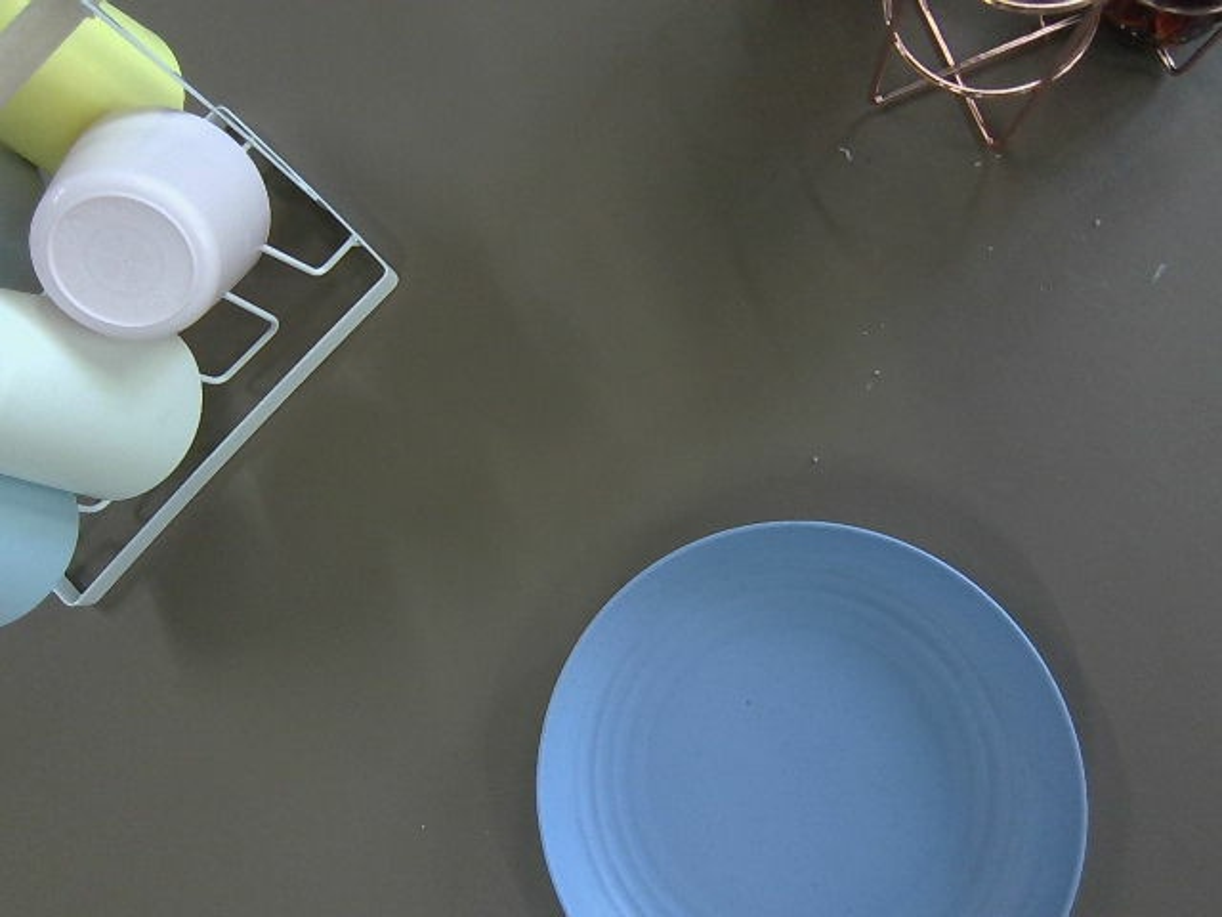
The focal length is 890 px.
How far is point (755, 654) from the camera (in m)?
0.402
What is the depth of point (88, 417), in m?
0.315
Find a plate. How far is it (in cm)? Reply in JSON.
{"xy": [810, 734], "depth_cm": 39.6}
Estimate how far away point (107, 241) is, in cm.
29.0
